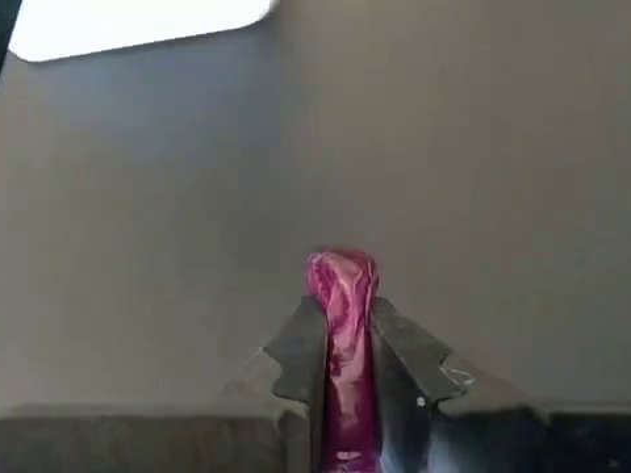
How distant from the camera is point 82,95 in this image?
0.810 feet

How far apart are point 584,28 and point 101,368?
0.270 meters

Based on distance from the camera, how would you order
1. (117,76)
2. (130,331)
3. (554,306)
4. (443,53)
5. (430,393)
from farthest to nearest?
1. (117,76)
2. (443,53)
3. (130,331)
4. (554,306)
5. (430,393)

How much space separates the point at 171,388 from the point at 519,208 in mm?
161

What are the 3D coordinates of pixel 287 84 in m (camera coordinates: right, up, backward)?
(-0.015, 0.079, -0.222)

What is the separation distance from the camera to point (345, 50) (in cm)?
22.4

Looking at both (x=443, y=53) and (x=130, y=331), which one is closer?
(x=130, y=331)

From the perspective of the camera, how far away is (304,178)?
19.9 centimetres

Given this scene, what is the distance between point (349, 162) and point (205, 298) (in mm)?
89

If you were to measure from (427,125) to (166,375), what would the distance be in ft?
0.523

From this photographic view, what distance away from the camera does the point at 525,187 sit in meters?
0.179

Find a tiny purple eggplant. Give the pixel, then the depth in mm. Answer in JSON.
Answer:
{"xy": [341, 329], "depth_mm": 88}

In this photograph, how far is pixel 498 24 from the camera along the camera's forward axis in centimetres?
21.3

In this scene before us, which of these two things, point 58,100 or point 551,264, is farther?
point 58,100

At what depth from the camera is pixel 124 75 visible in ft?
0.809

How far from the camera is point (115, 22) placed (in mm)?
250

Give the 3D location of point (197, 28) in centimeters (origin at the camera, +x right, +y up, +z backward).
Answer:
(-6.8, 12.0, -24.3)

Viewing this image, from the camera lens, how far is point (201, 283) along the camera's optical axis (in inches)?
7.40
